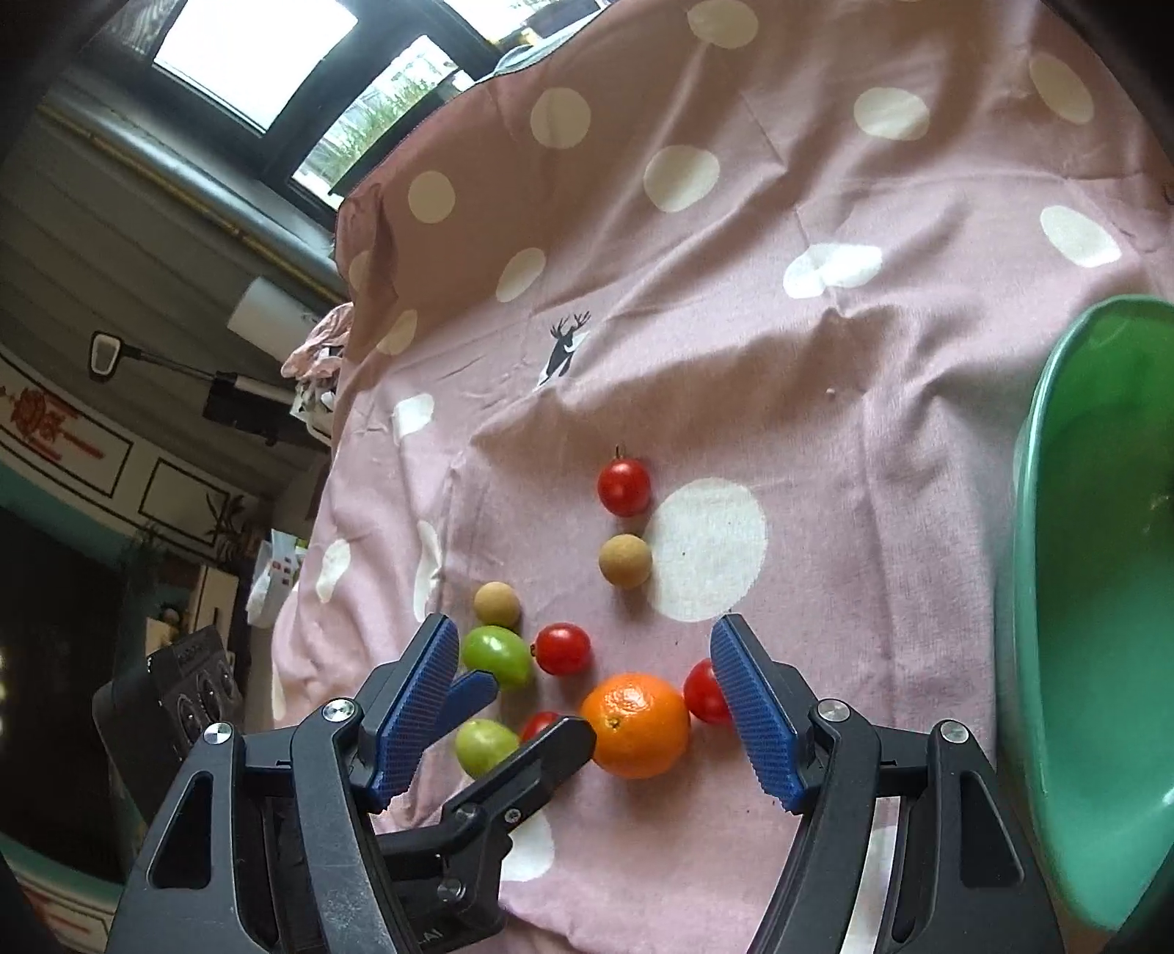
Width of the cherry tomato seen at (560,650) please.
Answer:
approximately 3.0 cm
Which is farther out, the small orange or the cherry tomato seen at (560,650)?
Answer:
the cherry tomato
